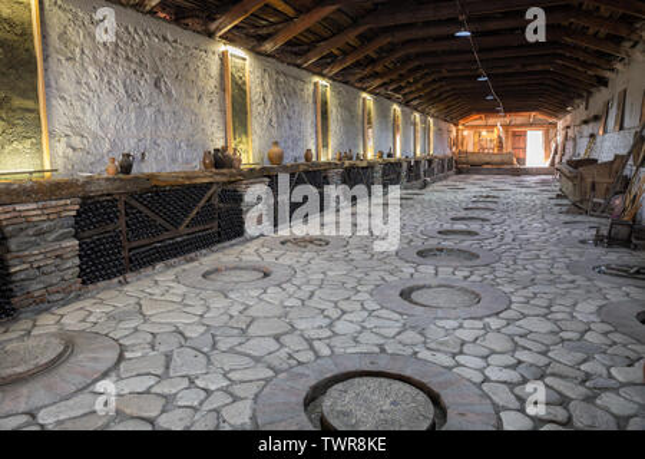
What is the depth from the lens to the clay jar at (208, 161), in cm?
764.8
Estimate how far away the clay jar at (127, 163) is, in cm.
594.1
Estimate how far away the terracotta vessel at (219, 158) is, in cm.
780.9
